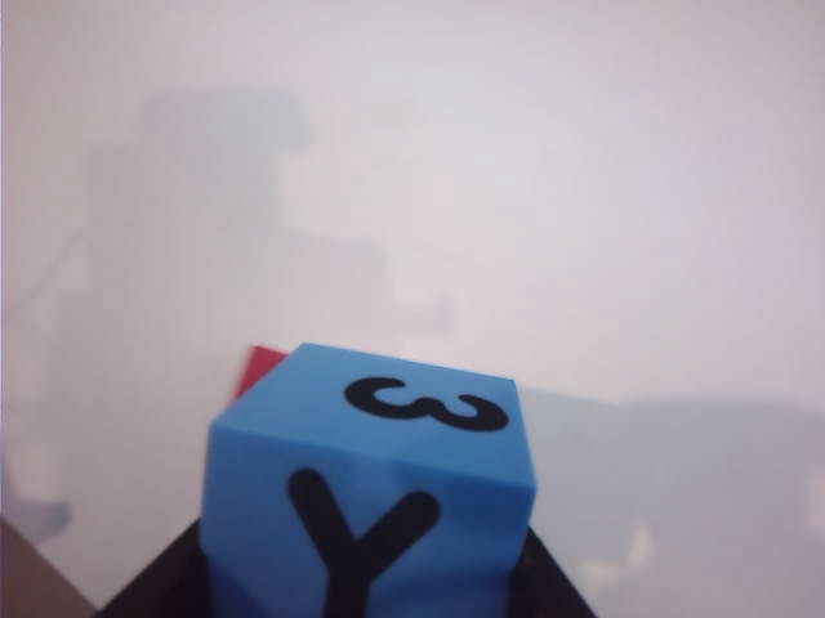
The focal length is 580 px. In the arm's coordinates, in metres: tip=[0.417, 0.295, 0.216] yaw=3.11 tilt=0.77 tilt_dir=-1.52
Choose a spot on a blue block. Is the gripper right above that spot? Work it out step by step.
Blue block: pixel (368, 489)
Where the gripper would land: (365, 535)
Offset right in the picture ≈ 0.002 m
Offset up in the picture ≈ 0.007 m
Picture right, in the arm's axes = (cos(yaw), sin(yaw)) = (cos(3.11), sin(3.11)) = (-1.000, 0.032)
Picture up, in the arm's axes = (-sin(yaw), cos(yaw)) = (-0.032, -1.000)
Move = offset right × picture right + offset up × picture up = 0.002 × (-1.000, 0.032) + 0.007 × (-0.032, -1.000) = (-0.002, -0.007) m
Goal = tip + move = (0.417, 0.295) + (-0.002, -0.007) = (0.415, 0.288) m
Distance to move = √((-0.002)² + (-0.007)²) = 0.007 m
Lined up (within 0.02 m)? 0.007 < 0.02, so yes
